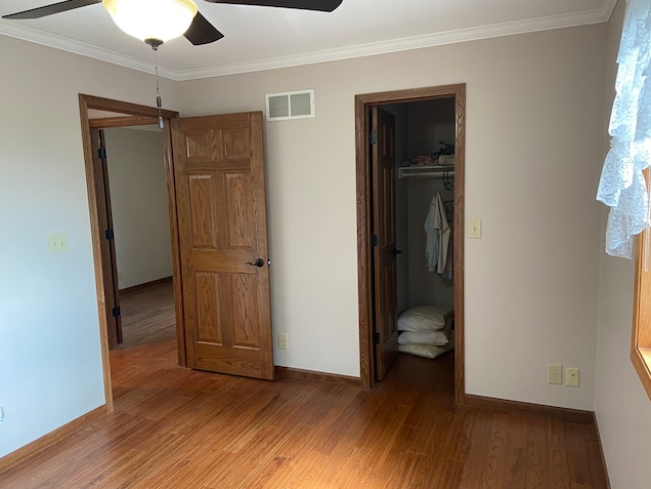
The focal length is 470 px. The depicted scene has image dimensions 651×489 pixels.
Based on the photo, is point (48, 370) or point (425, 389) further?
point (425, 389)

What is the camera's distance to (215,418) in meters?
3.09

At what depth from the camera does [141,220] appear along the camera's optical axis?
23.0ft

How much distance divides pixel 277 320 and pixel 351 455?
1329 millimetres

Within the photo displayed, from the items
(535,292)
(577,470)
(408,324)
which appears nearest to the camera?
(577,470)

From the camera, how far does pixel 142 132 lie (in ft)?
23.0

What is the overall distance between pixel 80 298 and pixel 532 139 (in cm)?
293

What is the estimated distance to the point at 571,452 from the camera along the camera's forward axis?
2572 mm

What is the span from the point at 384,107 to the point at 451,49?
3.10 feet

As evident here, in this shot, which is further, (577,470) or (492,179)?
(492,179)

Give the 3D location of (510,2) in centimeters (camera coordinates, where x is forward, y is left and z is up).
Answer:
(241, -95, 124)

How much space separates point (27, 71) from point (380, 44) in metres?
2.08

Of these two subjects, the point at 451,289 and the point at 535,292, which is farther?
the point at 451,289

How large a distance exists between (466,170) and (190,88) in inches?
88.6

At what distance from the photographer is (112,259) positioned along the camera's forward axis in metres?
4.56

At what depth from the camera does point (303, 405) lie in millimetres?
3251

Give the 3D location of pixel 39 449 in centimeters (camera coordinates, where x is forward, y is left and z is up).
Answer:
(275, 167, -119)

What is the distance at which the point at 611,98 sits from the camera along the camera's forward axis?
2.40m

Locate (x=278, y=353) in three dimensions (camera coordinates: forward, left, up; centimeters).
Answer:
(375, 37, -86)

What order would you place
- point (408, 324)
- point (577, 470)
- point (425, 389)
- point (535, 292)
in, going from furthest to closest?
point (408, 324)
point (425, 389)
point (535, 292)
point (577, 470)

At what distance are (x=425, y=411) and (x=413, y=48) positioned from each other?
7.71 ft

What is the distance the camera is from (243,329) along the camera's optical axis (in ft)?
12.1

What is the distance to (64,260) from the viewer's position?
286 cm
